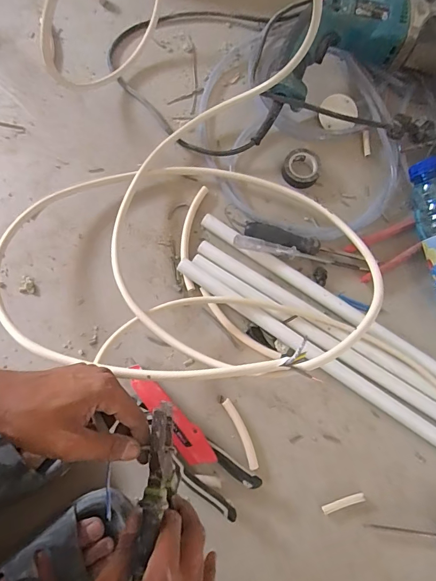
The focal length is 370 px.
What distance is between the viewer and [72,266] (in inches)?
20.47

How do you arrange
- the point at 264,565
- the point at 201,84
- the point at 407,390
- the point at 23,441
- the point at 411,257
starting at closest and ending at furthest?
the point at 23,441 → the point at 264,565 → the point at 407,390 → the point at 411,257 → the point at 201,84

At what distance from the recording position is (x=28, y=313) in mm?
500

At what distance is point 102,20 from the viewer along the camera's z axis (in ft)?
2.099

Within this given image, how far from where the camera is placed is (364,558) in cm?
43.3

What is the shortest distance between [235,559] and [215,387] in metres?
0.192

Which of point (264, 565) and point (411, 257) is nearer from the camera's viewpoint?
point (264, 565)

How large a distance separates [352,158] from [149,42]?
388 mm

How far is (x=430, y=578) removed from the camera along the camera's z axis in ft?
1.404

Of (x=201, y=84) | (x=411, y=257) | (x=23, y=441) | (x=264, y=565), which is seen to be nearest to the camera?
(x=23, y=441)

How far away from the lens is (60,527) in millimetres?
404

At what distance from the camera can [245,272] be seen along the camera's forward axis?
1.695 feet

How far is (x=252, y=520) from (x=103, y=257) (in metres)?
0.384

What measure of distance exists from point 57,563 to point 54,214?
42.2cm

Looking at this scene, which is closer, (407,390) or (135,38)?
(407,390)

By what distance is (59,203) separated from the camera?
534 mm

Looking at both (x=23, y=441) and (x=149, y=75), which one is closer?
(x=23, y=441)

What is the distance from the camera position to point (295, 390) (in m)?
0.483

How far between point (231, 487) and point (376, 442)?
0.621 ft

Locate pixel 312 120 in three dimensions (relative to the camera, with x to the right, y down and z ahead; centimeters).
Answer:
(14.9, -26.8, 58.9)

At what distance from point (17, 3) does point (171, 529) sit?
0.800 metres

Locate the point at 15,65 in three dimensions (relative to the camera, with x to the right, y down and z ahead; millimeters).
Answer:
(-326, -361, 600)

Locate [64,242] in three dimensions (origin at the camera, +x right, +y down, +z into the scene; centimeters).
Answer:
(-21.6, -6.7, 52.7)
